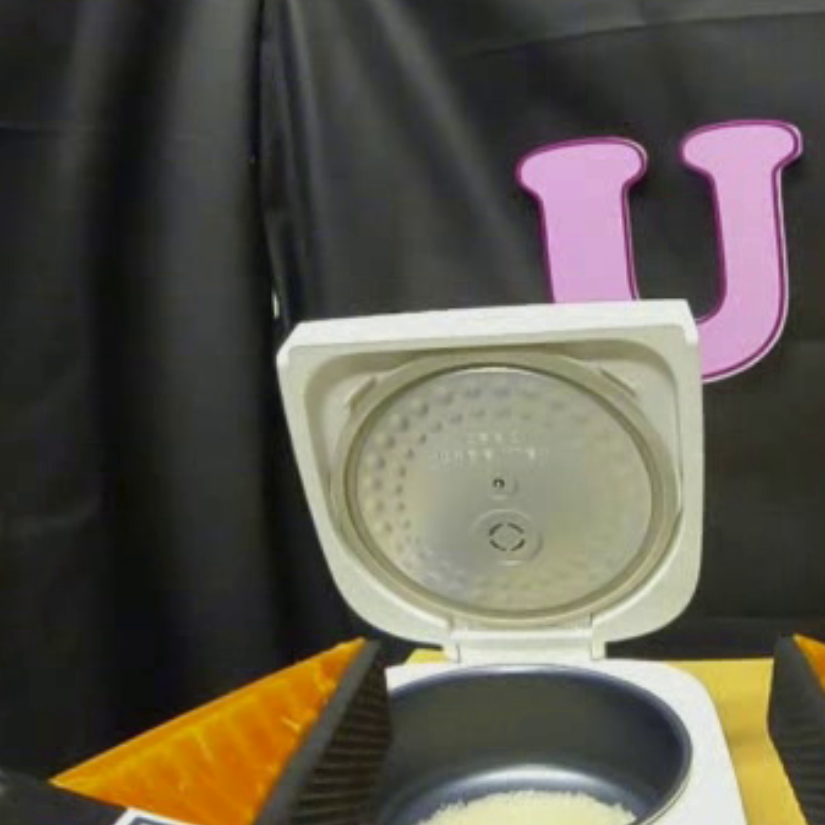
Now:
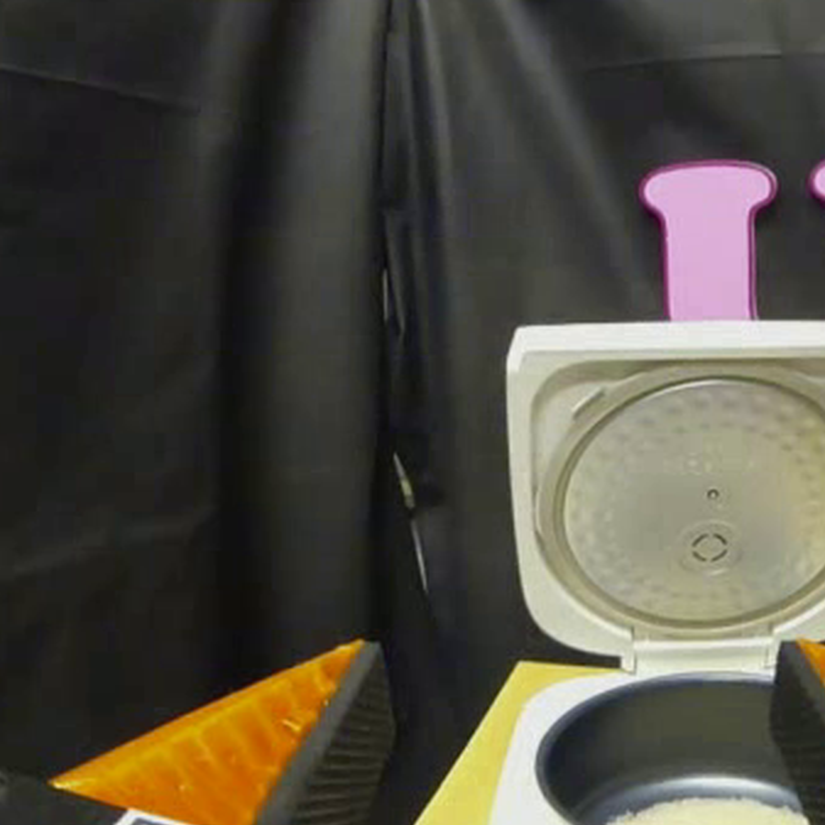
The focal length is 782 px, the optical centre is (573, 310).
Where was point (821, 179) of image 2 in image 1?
[690, 151]
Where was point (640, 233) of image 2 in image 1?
[519, 217]
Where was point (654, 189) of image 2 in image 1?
[530, 172]
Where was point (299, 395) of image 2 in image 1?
[186, 395]
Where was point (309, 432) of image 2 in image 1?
[198, 430]
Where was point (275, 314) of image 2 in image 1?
[157, 319]
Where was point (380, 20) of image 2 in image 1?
[253, 27]
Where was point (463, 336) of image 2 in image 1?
hidden
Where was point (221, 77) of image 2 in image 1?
[86, 97]
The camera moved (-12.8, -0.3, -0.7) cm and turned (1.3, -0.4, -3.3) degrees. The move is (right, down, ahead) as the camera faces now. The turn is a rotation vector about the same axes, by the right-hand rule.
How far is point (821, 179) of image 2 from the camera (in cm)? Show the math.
In image 1: (690, 151)
Lens distortion: too large to triangulate
Depth ≈ 78.4 cm
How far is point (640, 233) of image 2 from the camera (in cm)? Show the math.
In image 1: (519, 217)
Lens distortion: too large to triangulate
Depth ≈ 87.4 cm
